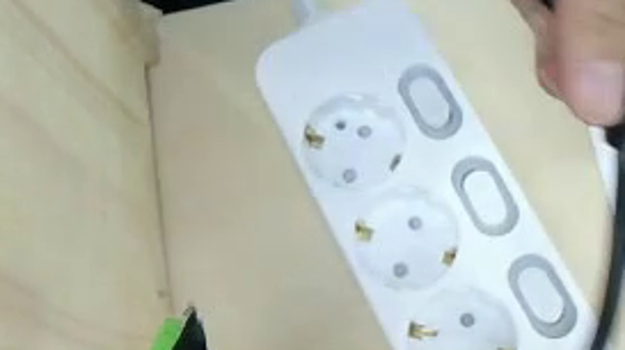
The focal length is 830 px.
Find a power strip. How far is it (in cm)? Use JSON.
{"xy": [479, 305], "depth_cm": 28.6}
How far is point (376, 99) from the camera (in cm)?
31.4
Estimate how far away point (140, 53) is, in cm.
35.2
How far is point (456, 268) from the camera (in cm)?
29.1
